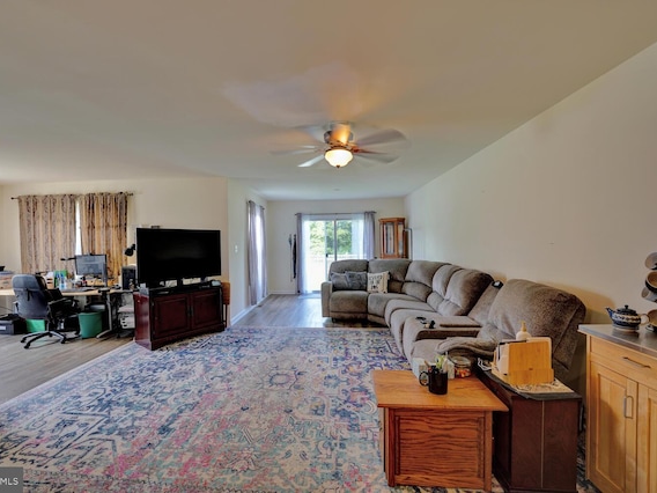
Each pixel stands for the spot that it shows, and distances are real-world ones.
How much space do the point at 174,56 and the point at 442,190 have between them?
4368 millimetres

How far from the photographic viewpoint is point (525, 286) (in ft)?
8.24

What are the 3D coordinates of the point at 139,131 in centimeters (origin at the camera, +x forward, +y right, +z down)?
(276, -178, -108)

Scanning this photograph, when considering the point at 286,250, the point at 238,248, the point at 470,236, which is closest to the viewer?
the point at 470,236

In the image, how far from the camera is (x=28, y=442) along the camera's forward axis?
1.94 metres

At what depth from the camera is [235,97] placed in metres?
2.17

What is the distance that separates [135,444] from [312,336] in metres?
2.55

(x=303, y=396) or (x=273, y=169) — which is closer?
(x=303, y=396)

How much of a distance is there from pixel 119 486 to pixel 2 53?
2.46 metres

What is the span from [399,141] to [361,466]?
2.41 metres

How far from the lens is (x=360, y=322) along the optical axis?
201 inches

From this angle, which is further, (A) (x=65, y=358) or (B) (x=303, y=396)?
(A) (x=65, y=358)

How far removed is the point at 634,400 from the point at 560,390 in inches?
10.8

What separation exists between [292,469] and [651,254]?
2259 millimetres

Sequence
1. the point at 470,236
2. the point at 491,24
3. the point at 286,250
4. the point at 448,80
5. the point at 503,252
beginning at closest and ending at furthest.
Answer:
1. the point at 491,24
2. the point at 448,80
3. the point at 503,252
4. the point at 470,236
5. the point at 286,250

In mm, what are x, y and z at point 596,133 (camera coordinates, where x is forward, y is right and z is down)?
(2099, 1756, -742)

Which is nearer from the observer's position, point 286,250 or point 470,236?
point 470,236

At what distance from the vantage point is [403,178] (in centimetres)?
537

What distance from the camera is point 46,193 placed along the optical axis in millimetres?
4980

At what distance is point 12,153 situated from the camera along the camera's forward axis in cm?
331

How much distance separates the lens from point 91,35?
4.80 feet

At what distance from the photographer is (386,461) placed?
1.69 metres

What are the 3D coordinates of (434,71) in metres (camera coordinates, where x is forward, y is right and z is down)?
(1.92, 0.65, -1.08)
